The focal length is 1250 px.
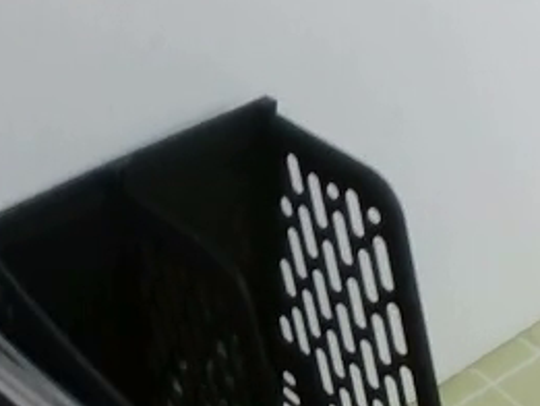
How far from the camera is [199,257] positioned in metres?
0.518

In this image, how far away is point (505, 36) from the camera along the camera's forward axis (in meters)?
0.688

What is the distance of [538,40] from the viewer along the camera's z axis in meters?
0.712

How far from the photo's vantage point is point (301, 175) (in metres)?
0.571

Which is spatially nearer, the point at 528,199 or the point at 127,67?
the point at 127,67

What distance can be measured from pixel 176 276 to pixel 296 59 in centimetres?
12.0

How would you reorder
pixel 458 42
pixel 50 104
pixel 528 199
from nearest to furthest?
pixel 50 104 < pixel 458 42 < pixel 528 199

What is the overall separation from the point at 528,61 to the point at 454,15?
3.29 inches

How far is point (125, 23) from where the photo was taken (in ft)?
1.661

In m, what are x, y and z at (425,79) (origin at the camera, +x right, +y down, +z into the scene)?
(0.079, -0.062, 0.660)

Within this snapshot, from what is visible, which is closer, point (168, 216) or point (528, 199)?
point (168, 216)

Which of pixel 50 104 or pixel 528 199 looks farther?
pixel 528 199

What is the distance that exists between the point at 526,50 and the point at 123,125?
272 millimetres

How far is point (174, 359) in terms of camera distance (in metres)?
0.569

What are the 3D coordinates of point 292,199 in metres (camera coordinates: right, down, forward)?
(0.010, -0.001, 0.582)

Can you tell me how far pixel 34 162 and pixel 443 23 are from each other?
0.784ft

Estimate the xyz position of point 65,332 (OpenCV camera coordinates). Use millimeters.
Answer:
(-91, 57, 551)

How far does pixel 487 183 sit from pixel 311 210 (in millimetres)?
206

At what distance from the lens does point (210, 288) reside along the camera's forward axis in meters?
0.521

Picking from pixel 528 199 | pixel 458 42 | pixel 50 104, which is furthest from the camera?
pixel 528 199

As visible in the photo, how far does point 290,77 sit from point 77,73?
0.122m

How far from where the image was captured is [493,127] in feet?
2.375

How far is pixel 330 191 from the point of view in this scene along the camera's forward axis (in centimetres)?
56.1
